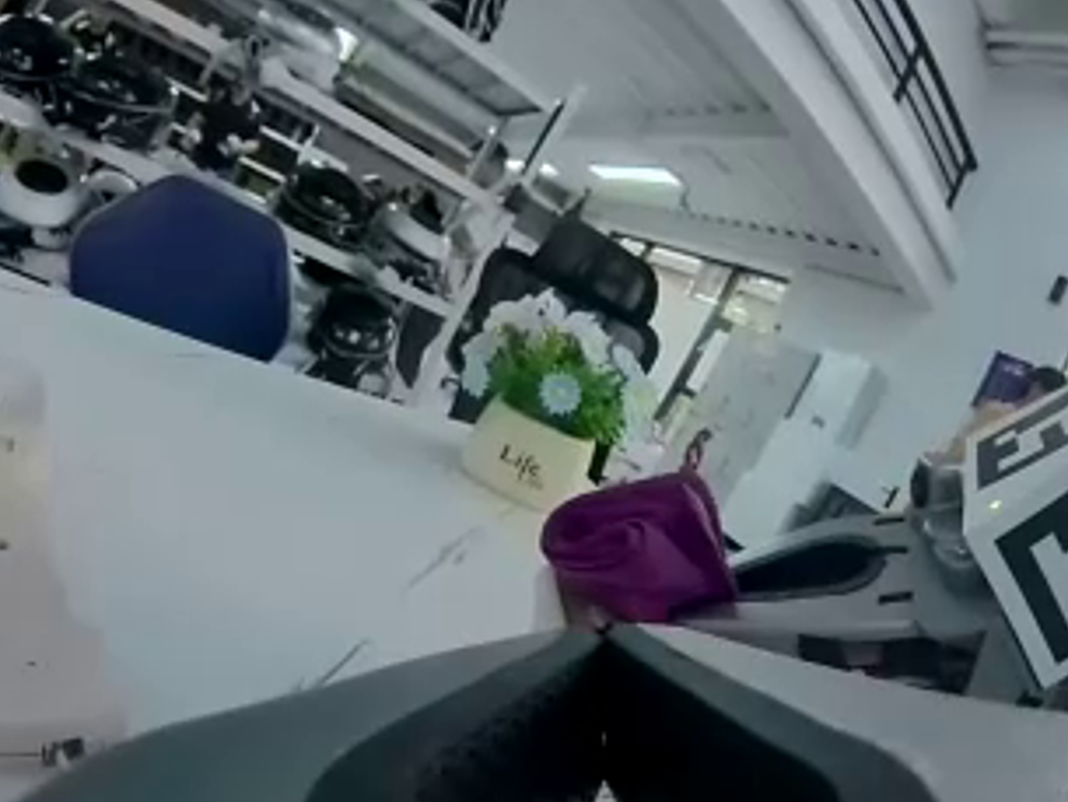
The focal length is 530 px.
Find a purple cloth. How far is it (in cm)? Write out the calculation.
Position in the image: (635, 551)
Endpoints: (562, 573), (718, 534)
Apparent size = √((718 - 562)² + (573 - 534)²) = 161 px
Real size ≈ 7.0 cm
Depth = focal length · real size / apparent size = 530 · 7.0 / 161 = 23.0 cm
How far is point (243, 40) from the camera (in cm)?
125.0
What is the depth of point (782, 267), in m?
4.588
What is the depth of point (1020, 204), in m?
3.328
